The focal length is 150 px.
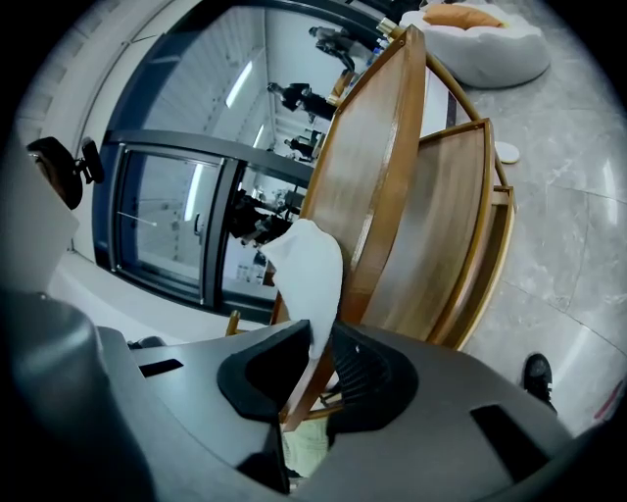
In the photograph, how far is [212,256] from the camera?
695 millimetres

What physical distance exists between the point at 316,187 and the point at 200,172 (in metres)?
0.76

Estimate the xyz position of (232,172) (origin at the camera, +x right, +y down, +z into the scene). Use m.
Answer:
(-0.423, -0.379, 0.614)

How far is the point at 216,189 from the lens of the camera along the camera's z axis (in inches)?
24.20

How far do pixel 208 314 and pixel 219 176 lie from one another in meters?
0.78

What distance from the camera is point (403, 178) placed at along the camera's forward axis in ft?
0.35

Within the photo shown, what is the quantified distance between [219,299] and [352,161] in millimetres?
1080

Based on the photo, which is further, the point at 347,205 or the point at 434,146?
the point at 434,146

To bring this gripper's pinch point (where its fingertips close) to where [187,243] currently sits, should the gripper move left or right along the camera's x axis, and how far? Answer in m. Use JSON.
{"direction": "left", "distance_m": 0.794}

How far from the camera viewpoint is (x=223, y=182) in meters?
0.62

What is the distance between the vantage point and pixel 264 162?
0.61m

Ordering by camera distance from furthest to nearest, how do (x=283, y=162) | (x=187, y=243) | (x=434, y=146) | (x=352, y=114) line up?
(x=187, y=243), (x=283, y=162), (x=434, y=146), (x=352, y=114)

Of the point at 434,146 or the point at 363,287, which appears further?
the point at 434,146

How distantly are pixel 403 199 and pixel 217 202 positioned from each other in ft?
2.63

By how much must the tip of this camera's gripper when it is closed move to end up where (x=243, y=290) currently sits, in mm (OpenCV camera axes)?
(-577, 261, 939)

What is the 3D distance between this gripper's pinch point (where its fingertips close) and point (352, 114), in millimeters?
323

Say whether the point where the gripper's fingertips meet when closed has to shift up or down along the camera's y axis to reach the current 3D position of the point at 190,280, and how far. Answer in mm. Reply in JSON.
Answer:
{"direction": "down", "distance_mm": 151}

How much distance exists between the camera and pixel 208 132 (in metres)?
2.04

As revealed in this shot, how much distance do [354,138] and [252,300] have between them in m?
1.10

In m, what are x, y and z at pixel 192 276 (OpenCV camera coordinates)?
(-0.835, 0.178, 0.792)

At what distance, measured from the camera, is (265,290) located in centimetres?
115.5

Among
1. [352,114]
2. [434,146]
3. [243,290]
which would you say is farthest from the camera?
[243,290]

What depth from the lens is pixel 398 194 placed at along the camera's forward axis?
4.30 inches

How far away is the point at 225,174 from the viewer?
1.992ft

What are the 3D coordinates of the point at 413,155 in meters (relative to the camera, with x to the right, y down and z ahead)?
(0.083, -0.083, 0.104)

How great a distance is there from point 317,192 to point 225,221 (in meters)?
0.63

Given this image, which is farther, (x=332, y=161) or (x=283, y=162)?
(x=283, y=162)
